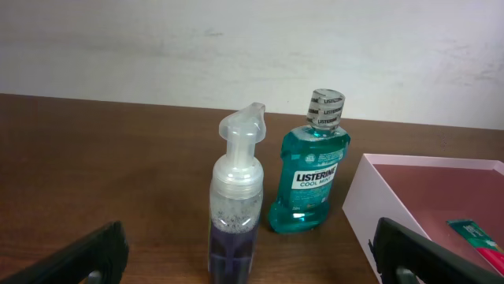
- To make the teal mouthwash bottle at 316,142's bounding box enclose the toothpaste at 466,227 as well, do you extend it on the left or right side?
= right
- After a quarter turn to the left, which edge would the box at 424,192 be closer to, the top or bottom?
= top
- If the toothpaste at 466,227 slid a bit rightward in the camera's view, would the room between it and the gripper become smaller or larger?
= larger
- Trimming the picture strip by strip from its bottom, does the toothpaste at 466,227 survive longer than the teal mouthwash bottle at 316,142?
= no
- Suppose the picture is drawn on a screen starting at its bottom row. Which shows up first, the toothpaste at 466,227 or the teal mouthwash bottle at 316,142?
= the toothpaste
- Suppose the box at 424,192 gets nudged to the left in the picture; would it end up more centred?
= yes
